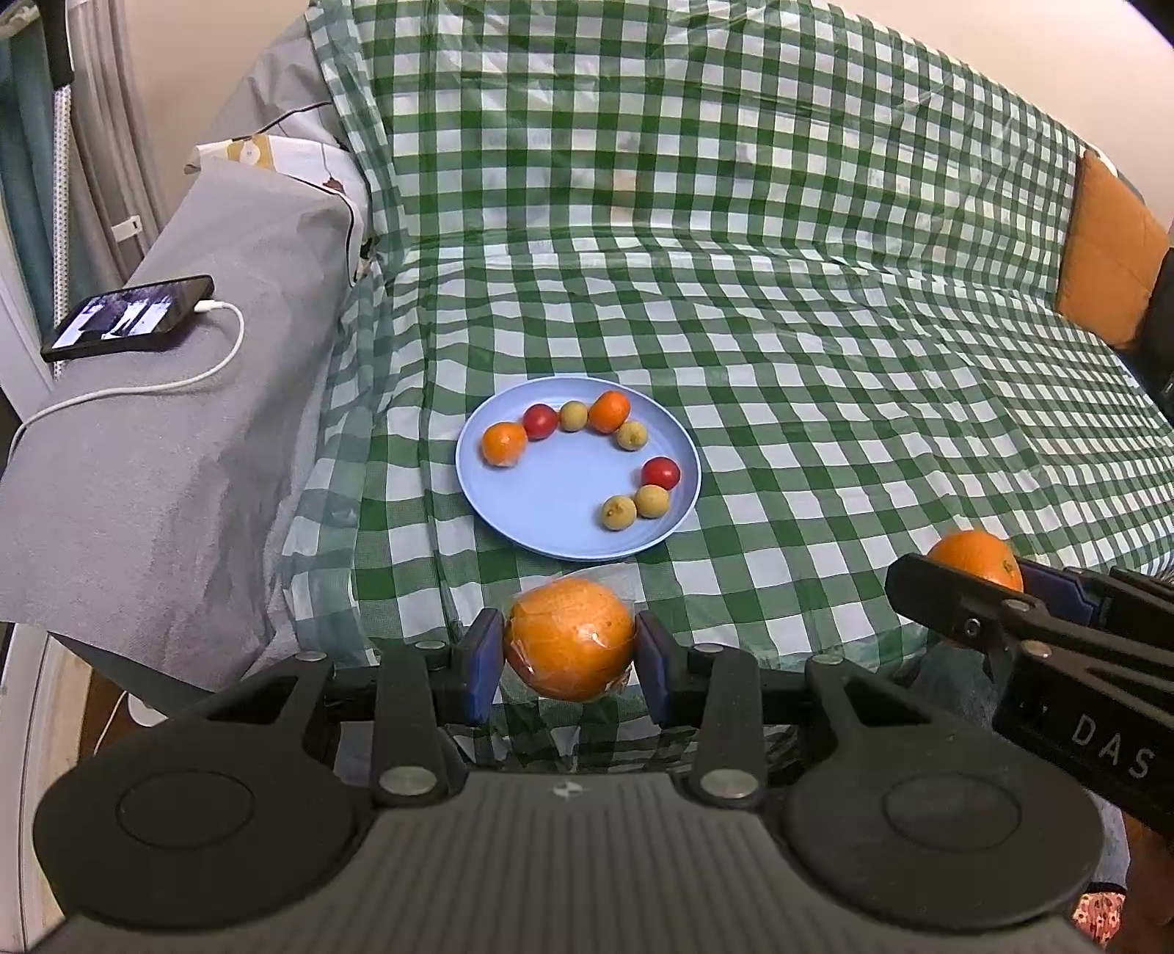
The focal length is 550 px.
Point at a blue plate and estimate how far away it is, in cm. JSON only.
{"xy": [544, 501], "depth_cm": 42.8}
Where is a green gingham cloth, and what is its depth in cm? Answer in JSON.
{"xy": [776, 216], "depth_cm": 72.8}
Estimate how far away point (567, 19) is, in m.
0.511
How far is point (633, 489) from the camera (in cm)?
44.3
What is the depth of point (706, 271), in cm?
67.7
